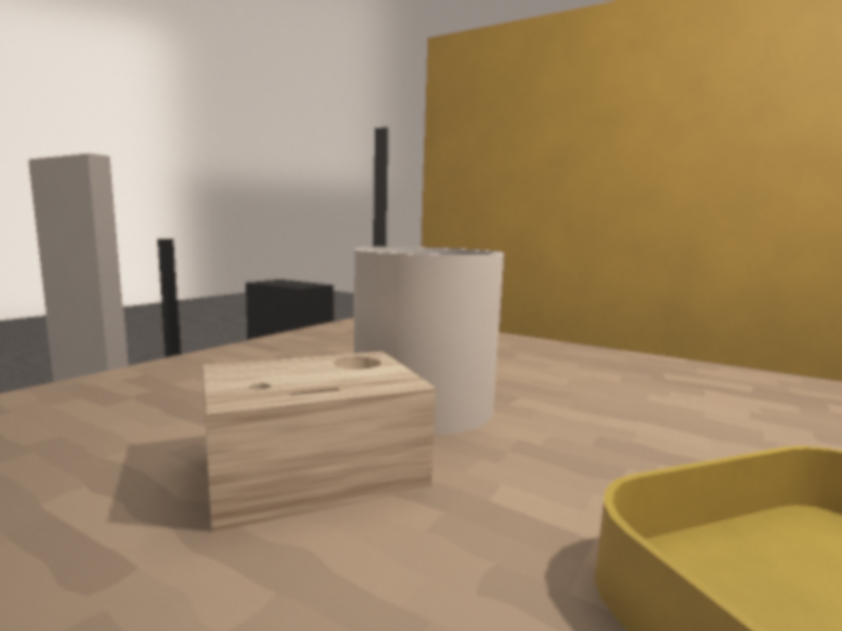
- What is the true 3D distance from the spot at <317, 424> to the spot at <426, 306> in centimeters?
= 10
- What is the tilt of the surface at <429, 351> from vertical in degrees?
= 0
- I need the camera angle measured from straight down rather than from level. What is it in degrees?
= 80
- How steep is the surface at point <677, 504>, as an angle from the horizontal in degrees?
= 90
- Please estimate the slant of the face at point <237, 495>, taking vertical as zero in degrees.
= 0
